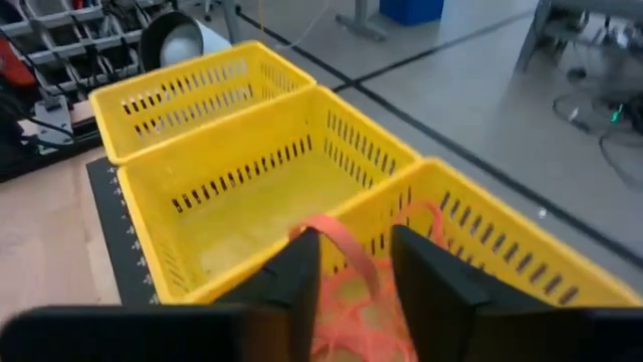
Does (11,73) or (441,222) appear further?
(11,73)

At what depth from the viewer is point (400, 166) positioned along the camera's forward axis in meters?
0.201

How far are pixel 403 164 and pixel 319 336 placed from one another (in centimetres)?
10.8

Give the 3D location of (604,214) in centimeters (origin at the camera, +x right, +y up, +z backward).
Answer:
(124.1, -14.3, -141.7)

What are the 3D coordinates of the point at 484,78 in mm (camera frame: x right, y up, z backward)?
(1145, 730, -2283)

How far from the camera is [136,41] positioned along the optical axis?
1.857 meters

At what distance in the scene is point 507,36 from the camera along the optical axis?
274.9 centimetres

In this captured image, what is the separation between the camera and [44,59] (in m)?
1.690

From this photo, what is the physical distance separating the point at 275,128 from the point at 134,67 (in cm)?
209.0

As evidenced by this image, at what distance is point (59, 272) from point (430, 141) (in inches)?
69.25

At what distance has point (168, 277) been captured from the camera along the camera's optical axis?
15.0 cm

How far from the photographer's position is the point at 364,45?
2754mm

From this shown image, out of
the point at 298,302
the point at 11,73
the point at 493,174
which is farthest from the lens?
the point at 11,73

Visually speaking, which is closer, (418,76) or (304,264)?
(304,264)

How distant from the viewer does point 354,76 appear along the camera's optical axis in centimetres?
240.0

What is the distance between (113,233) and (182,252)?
0.234 ft

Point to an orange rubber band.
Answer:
[353, 249]

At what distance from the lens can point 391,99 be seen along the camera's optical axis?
2.165 meters
